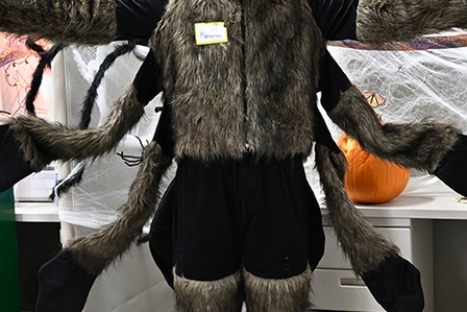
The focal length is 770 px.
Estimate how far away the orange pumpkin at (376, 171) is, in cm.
236.9
